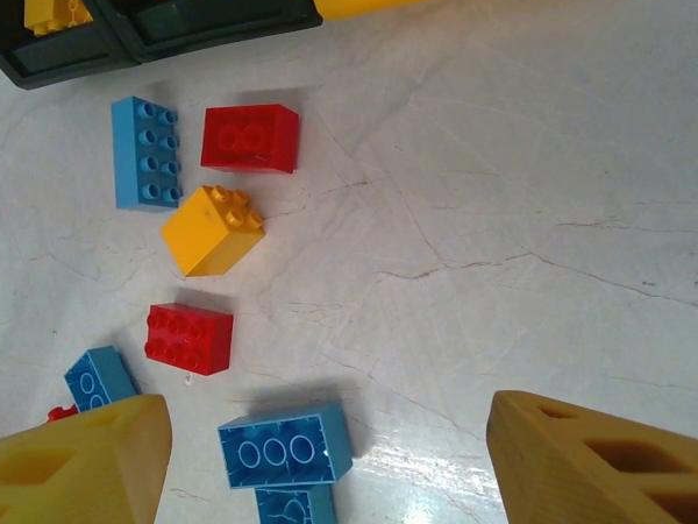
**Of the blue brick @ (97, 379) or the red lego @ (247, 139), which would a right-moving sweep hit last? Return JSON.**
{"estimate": "the red lego"}

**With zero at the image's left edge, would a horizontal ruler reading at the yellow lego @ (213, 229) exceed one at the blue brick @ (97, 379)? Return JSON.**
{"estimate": "yes"}

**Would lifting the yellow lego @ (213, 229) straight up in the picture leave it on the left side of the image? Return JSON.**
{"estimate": "yes"}

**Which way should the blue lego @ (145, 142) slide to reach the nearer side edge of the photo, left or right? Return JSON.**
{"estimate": "left"}

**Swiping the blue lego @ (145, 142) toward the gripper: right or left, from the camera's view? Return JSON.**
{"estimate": "right"}

